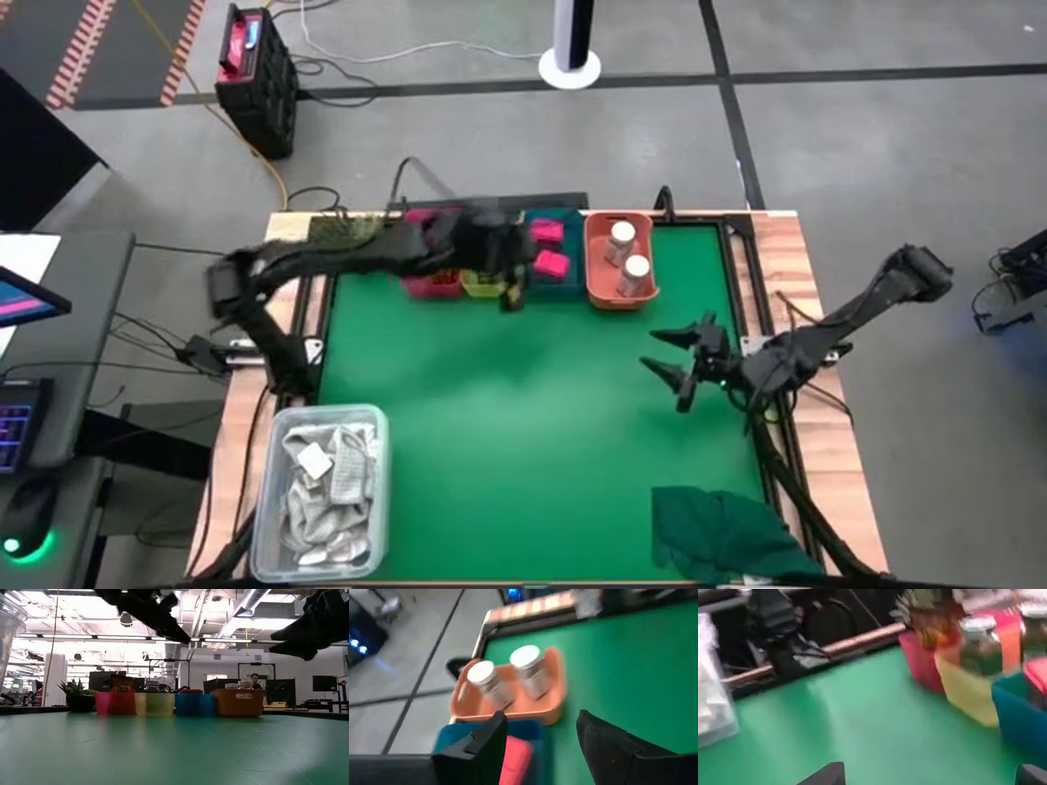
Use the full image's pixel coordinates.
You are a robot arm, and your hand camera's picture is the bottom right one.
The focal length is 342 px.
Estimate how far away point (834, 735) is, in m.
0.478
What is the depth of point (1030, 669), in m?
0.344
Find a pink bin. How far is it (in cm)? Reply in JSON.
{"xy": [919, 659], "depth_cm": 53.2}
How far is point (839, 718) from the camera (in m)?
0.519
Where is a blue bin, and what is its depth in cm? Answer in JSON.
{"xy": [1023, 726], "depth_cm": 34.5}
